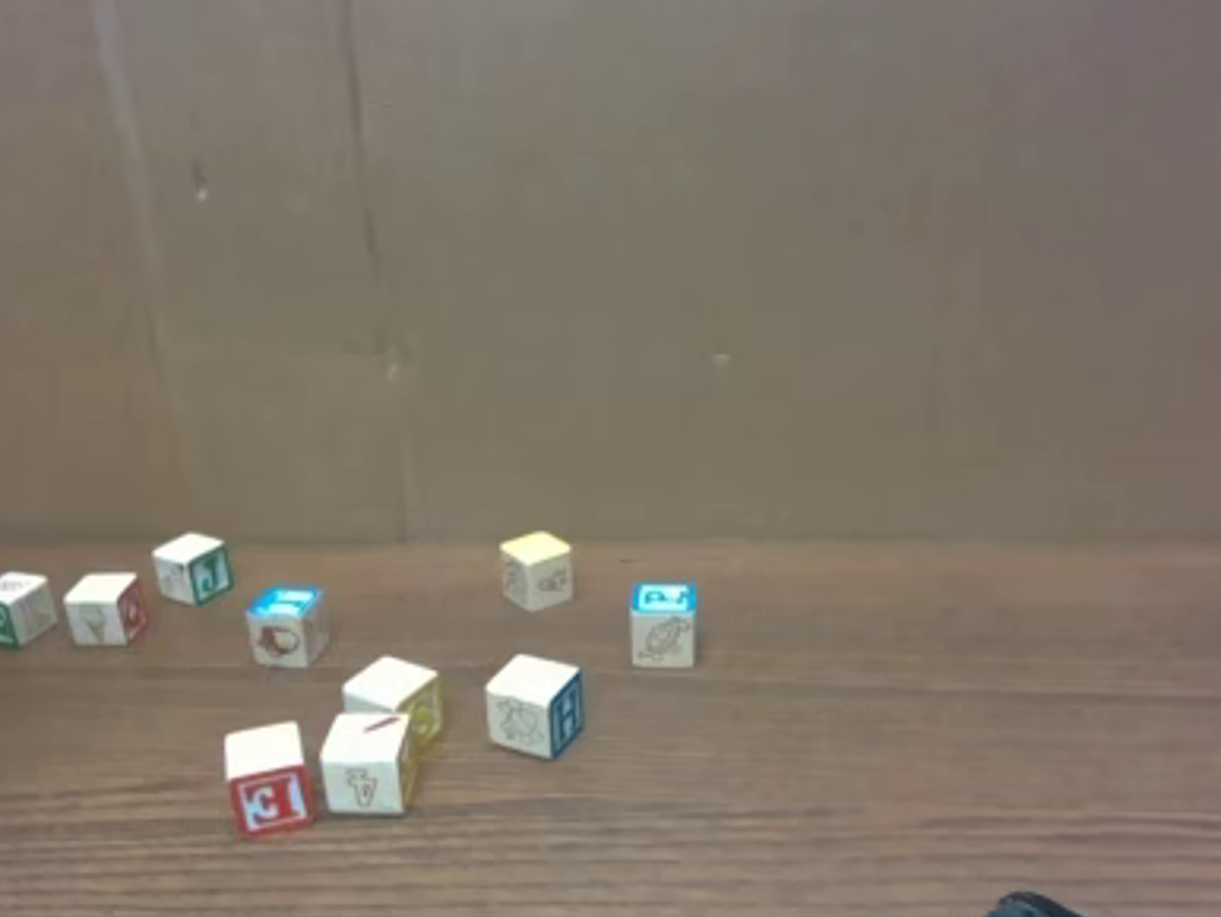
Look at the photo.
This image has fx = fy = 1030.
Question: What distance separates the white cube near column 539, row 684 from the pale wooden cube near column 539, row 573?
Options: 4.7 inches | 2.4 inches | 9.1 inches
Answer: 4.7 inches

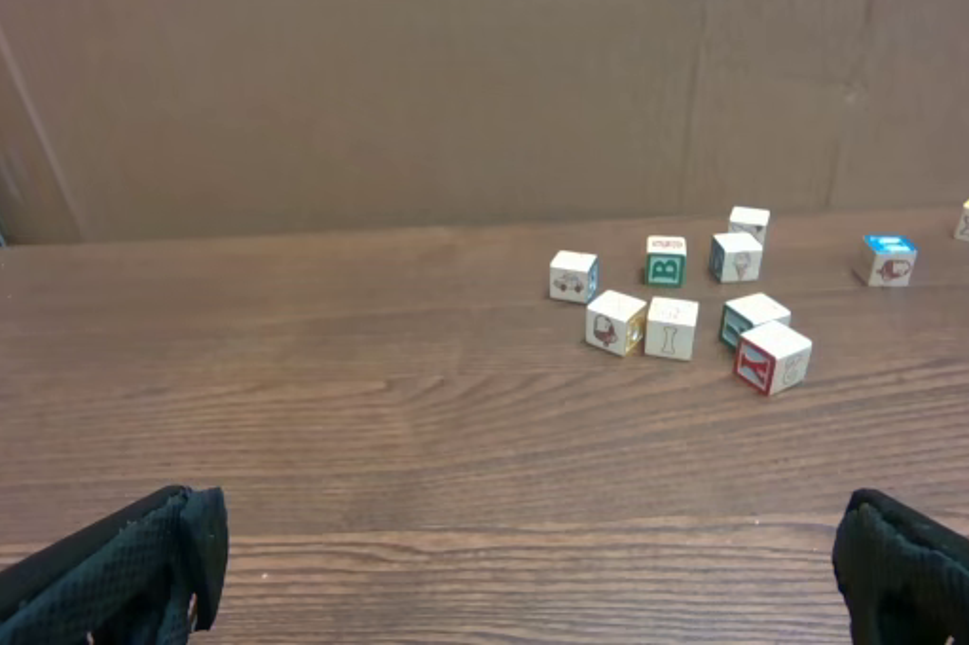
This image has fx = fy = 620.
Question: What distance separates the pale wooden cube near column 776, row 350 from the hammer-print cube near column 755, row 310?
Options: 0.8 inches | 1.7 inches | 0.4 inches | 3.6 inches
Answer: 1.7 inches

